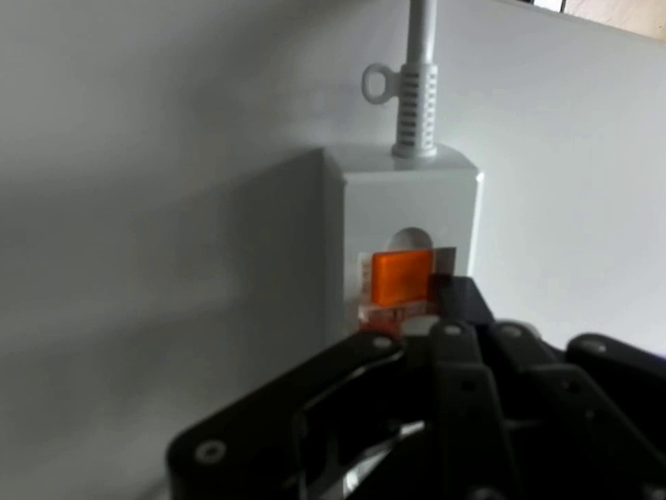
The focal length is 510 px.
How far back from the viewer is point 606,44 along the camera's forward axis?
7.74 inches

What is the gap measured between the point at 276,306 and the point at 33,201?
0.329ft

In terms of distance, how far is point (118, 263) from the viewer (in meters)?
0.21

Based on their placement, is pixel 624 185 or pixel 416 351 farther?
pixel 624 185

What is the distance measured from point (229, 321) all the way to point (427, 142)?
0.12m

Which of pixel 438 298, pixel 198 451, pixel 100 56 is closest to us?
pixel 198 451

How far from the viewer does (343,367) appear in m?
0.11

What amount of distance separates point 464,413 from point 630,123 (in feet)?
0.60

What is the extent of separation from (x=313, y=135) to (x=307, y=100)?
1.3 cm

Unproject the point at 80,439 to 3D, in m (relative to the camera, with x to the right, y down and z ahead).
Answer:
(-0.116, 0.087, 0.241)

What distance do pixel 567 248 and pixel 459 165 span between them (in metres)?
0.10

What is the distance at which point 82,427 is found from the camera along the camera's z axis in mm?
238

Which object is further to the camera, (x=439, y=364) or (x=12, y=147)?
(x=12, y=147)

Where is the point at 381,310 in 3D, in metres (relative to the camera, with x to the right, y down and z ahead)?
(0.018, 0.022, 0.186)

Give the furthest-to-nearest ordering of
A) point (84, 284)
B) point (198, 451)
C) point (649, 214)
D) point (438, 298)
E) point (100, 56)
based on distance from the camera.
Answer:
1. point (649, 214)
2. point (84, 284)
3. point (100, 56)
4. point (438, 298)
5. point (198, 451)

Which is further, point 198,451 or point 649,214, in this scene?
point 649,214

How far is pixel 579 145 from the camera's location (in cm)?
21.3

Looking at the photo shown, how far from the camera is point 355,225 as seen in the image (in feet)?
0.56

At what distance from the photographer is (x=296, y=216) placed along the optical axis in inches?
8.26

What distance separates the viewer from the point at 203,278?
21.6cm

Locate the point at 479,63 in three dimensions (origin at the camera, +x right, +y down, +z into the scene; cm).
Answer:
(5.7, -7.2, 19.4)

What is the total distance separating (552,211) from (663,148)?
5.6cm

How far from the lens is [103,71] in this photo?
180mm
